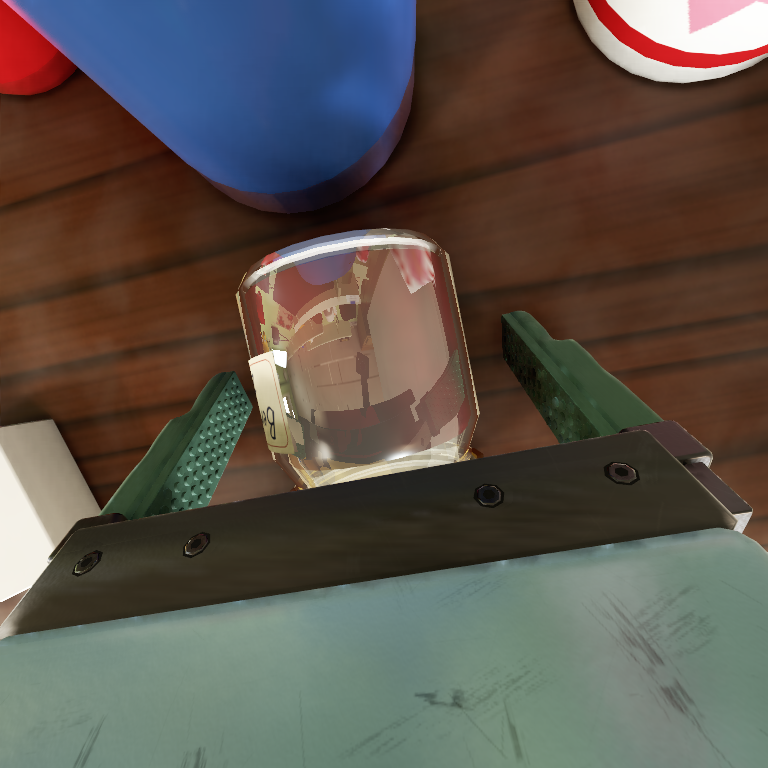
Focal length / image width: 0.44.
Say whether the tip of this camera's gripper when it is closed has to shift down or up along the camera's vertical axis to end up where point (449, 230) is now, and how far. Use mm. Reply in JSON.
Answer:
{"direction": "up", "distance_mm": 61}

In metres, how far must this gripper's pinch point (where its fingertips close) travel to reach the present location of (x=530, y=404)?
0.077

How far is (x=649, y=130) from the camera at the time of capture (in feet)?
0.507

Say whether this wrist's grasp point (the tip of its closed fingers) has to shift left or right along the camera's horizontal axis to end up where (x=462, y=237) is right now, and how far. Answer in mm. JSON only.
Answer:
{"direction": "right", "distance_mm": 42}

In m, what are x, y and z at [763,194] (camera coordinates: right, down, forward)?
(0.161, -0.080, 0.153)

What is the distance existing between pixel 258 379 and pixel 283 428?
0.059 feet

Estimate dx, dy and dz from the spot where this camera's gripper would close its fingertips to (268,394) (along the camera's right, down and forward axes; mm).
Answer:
(-28, 12, -46)

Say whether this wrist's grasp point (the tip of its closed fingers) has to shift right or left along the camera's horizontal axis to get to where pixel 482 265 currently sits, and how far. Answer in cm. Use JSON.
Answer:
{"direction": "right", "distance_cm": 5.1}

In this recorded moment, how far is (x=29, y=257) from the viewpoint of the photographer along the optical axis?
0.590 ft

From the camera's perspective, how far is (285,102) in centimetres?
9.8

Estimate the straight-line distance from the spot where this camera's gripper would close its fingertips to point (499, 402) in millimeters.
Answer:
63

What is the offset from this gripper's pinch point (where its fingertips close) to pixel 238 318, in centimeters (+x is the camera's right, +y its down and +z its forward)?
(-6.4, -2.3, 2.1)

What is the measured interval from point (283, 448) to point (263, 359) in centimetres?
2.7

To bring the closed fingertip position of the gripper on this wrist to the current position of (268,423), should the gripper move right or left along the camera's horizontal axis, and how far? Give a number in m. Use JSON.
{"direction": "left", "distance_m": 0.029}

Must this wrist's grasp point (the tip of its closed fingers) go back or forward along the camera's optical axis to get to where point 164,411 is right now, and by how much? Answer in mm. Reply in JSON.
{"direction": "forward", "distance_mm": 27}

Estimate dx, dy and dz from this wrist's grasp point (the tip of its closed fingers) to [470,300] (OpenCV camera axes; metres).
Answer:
(0.046, -0.029, 0.012)

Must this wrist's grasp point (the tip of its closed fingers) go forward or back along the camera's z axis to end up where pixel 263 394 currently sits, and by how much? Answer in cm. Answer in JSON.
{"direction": "back", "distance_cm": 4.2}

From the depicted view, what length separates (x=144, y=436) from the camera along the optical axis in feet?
0.593

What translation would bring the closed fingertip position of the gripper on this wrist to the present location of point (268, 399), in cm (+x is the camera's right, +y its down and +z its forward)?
(-2.8, 1.3, -4.5)
